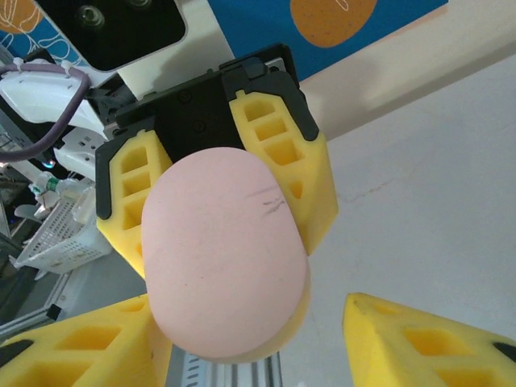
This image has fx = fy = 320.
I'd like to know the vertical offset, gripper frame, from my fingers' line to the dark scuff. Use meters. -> 0.033 up
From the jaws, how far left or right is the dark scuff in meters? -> 0.003 to the right
